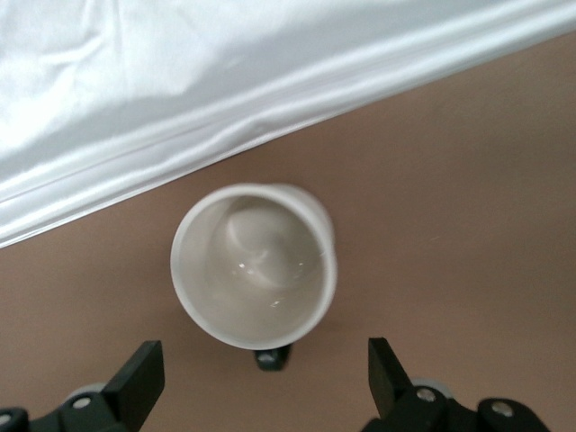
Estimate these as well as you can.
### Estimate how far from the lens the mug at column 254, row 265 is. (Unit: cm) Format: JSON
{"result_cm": 27.9}

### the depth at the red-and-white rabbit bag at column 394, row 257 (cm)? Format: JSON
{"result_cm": null}

